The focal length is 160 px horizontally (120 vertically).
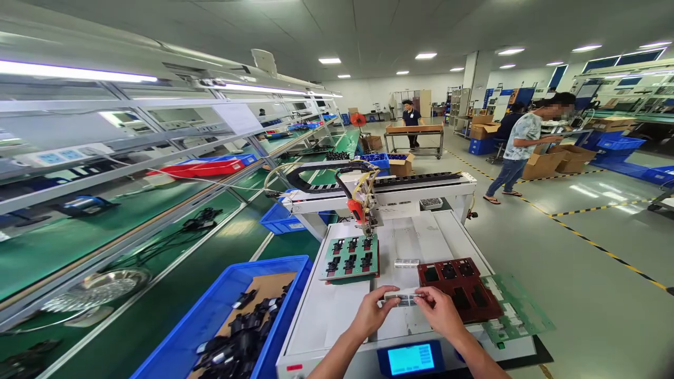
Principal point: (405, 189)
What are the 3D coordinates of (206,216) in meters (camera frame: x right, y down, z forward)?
(-1.781, 0.323, 1.476)

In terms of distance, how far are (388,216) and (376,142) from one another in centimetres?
418.1

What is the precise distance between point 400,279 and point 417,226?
31.4cm

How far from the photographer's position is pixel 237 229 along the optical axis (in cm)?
127.3

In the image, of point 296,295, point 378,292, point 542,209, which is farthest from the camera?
point 542,209

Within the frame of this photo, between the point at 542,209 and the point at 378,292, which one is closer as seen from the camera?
the point at 378,292

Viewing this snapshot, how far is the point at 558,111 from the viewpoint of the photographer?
1.56 meters

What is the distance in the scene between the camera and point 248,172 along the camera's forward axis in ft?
3.53

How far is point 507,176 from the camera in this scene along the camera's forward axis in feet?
6.72

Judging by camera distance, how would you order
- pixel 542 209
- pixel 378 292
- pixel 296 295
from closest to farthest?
pixel 378 292, pixel 296 295, pixel 542 209

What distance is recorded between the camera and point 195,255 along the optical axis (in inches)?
42.85

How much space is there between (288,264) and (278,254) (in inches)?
13.18

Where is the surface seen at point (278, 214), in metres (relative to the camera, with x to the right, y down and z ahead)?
(-0.911, 0.240, 1.185)

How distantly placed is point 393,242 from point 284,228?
849mm

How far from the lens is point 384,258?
748 millimetres

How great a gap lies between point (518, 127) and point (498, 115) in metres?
2.80

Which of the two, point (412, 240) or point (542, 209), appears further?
point (542, 209)

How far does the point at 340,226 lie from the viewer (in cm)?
98.5

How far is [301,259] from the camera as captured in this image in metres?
0.76

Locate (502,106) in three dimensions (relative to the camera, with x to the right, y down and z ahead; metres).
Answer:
(2.224, -2.504, 3.748)

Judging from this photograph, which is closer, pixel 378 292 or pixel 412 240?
pixel 378 292

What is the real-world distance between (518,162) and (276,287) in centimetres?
255.6

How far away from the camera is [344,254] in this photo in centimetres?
65.9
